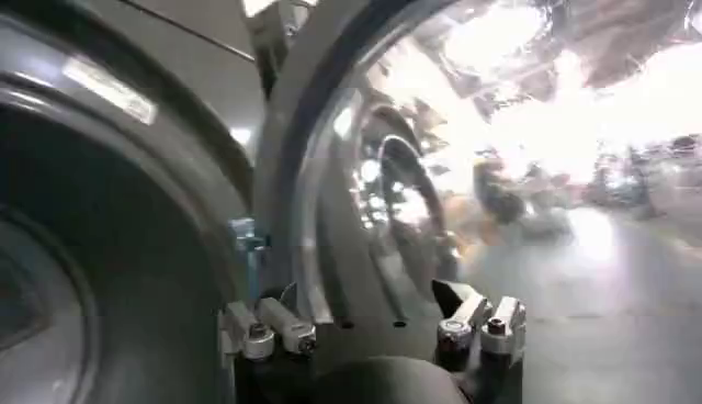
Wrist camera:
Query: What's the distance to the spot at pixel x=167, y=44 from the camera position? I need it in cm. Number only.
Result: 36.8
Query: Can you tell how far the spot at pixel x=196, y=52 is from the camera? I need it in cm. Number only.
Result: 40.2
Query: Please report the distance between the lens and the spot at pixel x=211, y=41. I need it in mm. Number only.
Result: 433
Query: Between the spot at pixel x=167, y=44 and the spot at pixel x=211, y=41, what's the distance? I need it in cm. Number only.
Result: 7.5
